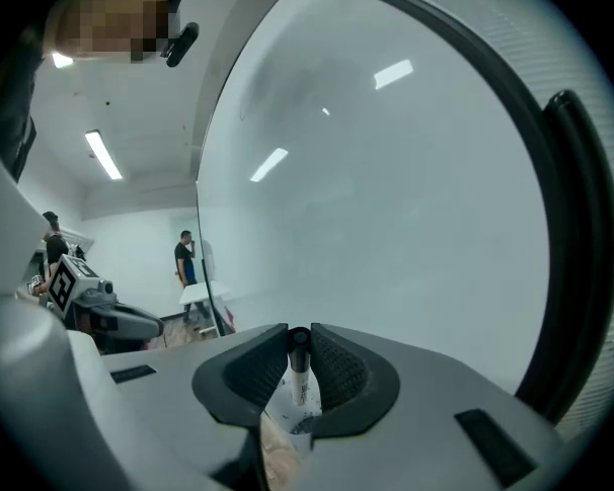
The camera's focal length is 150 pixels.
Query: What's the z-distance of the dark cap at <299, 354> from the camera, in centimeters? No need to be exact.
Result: Approximately 9 cm
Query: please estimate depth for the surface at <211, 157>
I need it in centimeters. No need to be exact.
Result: Approximately 44 cm
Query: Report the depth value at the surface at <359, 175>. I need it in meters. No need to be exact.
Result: Approximately 0.09 m
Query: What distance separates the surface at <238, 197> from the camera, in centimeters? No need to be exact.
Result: Approximately 25 cm
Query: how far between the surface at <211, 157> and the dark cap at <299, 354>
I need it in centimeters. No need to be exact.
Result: Approximately 62 cm
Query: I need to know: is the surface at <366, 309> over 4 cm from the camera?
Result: Yep
